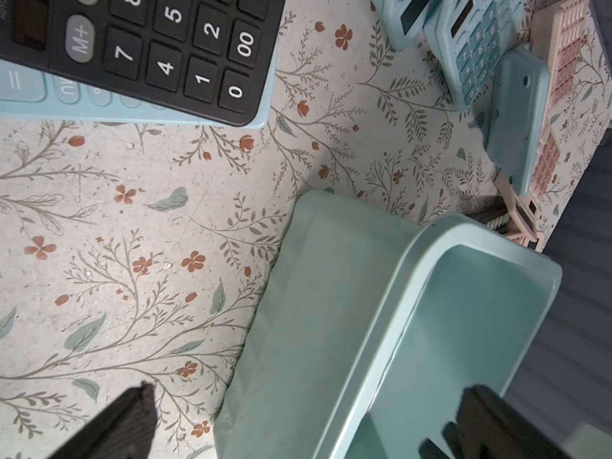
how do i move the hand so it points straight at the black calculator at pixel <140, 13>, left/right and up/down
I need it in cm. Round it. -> left: 7, then up: 10
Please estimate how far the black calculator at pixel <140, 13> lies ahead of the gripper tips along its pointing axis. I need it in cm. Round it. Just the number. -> 10
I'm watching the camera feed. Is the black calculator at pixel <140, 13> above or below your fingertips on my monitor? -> above
